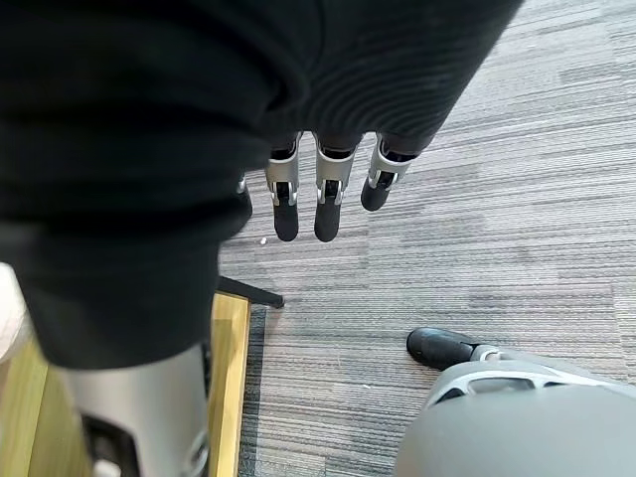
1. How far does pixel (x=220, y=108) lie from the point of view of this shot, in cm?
4.5
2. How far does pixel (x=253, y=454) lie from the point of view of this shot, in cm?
56.6
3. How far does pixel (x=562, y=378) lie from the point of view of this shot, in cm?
15.3
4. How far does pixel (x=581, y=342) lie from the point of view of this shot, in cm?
43.8
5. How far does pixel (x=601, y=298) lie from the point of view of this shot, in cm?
44.1
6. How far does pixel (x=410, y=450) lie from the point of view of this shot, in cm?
12.9
